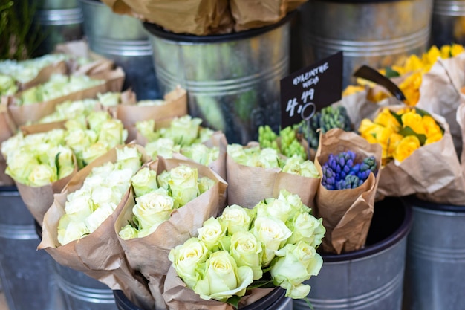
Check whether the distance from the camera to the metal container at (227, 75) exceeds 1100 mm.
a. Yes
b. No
a. Yes

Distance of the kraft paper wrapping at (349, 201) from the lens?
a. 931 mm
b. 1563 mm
b. 1563 mm

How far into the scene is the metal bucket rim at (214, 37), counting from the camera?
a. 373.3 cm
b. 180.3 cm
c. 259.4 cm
b. 180.3 cm

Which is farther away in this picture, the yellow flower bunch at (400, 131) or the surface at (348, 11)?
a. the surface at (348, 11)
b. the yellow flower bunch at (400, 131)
a. the surface at (348, 11)

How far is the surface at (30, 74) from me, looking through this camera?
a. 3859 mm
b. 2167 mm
b. 2167 mm

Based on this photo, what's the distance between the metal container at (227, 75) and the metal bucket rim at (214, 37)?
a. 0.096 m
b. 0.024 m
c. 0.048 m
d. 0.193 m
a. 0.096 m

